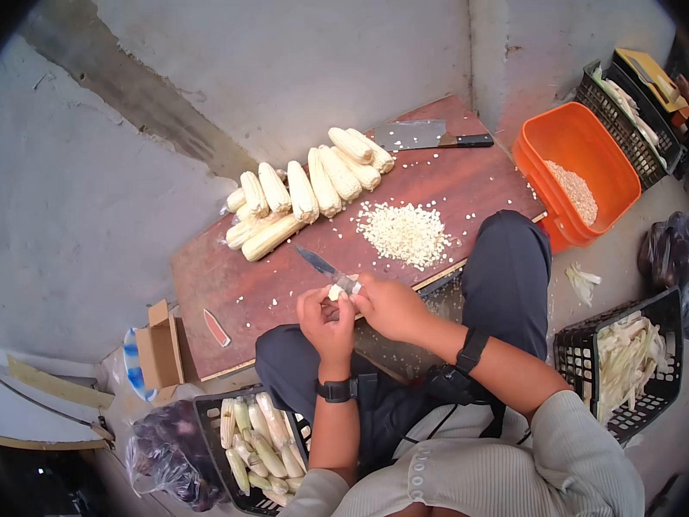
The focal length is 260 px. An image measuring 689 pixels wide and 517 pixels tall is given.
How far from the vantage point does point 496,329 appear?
0.362m

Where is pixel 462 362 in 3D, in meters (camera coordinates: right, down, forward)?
(0.140, 0.123, 0.273)

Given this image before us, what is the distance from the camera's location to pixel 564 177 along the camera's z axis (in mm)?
605

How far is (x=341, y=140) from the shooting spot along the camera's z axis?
21.67 inches

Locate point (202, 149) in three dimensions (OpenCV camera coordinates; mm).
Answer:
(-313, -240, 485)

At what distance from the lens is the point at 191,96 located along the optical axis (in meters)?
0.362

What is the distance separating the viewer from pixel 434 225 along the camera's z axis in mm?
524

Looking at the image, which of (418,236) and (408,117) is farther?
(408,117)

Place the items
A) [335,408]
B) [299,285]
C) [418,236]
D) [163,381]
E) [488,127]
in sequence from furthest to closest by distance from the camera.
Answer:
1. [163,381]
2. [488,127]
3. [299,285]
4. [418,236]
5. [335,408]

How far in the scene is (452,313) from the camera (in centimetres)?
74.2

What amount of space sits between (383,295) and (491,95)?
2.106 feet

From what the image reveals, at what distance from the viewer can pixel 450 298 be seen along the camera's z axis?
746 millimetres

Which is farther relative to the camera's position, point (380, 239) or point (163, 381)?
point (163, 381)

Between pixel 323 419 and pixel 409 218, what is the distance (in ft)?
1.383

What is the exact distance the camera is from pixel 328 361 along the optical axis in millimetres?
365

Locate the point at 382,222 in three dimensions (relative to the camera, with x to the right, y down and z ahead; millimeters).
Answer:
(81, -76, 555)

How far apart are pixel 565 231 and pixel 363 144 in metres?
0.500

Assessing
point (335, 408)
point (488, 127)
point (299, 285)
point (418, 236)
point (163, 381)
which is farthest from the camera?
point (163, 381)

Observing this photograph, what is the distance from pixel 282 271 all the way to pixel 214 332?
25.3 cm

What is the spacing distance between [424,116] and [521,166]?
0.275m

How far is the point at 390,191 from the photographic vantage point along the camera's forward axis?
22.49 inches

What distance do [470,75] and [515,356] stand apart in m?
0.710

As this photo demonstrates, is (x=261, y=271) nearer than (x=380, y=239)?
No
